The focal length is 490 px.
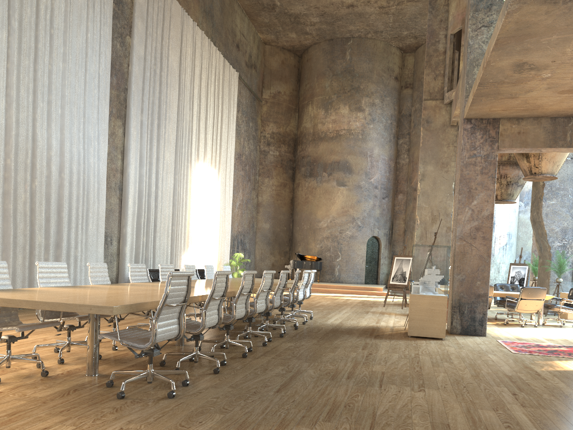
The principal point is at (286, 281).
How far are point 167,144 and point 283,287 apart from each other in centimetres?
845

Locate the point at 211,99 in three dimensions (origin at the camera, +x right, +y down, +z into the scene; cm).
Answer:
(-264, -641, 1736)

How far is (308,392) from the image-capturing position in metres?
4.36

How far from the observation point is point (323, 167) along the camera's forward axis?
22.9 m

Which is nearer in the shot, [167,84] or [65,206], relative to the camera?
[65,206]

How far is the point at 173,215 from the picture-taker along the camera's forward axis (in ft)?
49.4

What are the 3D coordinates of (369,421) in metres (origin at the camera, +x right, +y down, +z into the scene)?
(0.60, 1.03, 3.60)

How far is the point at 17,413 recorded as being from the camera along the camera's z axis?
3410mm

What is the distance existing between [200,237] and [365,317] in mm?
8078

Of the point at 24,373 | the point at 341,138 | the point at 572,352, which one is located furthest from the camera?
the point at 341,138

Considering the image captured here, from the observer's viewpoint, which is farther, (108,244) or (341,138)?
(341,138)

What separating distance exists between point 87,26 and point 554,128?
31.5 feet

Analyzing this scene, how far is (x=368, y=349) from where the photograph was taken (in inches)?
267

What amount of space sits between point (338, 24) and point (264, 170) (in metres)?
7.12

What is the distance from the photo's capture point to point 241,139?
69.2 ft

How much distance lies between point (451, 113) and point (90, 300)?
1430cm

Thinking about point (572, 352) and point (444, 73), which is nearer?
point (572, 352)

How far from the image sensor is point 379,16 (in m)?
20.4

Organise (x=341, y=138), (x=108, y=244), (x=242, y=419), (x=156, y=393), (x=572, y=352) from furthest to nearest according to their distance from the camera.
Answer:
(x=341, y=138) > (x=108, y=244) > (x=572, y=352) > (x=156, y=393) > (x=242, y=419)

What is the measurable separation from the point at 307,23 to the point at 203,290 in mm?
19288

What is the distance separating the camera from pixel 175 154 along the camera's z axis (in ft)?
49.2

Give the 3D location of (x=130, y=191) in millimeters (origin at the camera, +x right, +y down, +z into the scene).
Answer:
(-3995, -2306, 12563)

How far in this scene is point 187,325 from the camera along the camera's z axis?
16.5 feet
